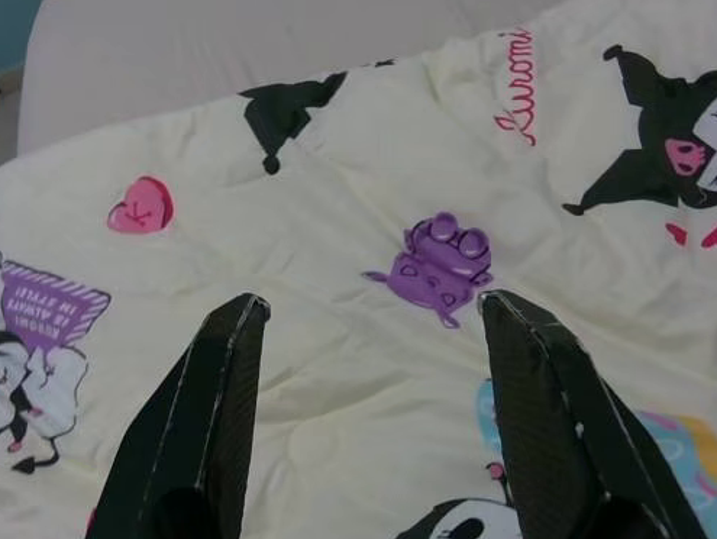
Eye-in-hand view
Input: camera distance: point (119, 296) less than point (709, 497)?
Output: no
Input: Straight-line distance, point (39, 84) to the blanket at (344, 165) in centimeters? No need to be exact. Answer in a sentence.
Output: From point (39, 84) to the blanket at (344, 165) it is 53 cm.
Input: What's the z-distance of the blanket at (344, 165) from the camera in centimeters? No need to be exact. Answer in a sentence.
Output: Along the camera's viewing axis, the blanket at (344, 165) is 58 cm out.
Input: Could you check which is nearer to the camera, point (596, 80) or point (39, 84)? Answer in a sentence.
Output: Comparing how far point (596, 80) and point (39, 84) are from the camera, the nearer is point (596, 80).
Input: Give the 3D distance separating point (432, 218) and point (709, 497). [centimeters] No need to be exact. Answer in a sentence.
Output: The distance separating point (432, 218) and point (709, 497) is roughly 28 cm.
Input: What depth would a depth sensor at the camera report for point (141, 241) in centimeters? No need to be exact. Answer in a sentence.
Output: From the look of it, point (141, 241) is 55 cm from the camera.
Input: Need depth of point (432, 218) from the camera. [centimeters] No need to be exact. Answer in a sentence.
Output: Seen from the camera, point (432, 218) lies at a depth of 53 cm.
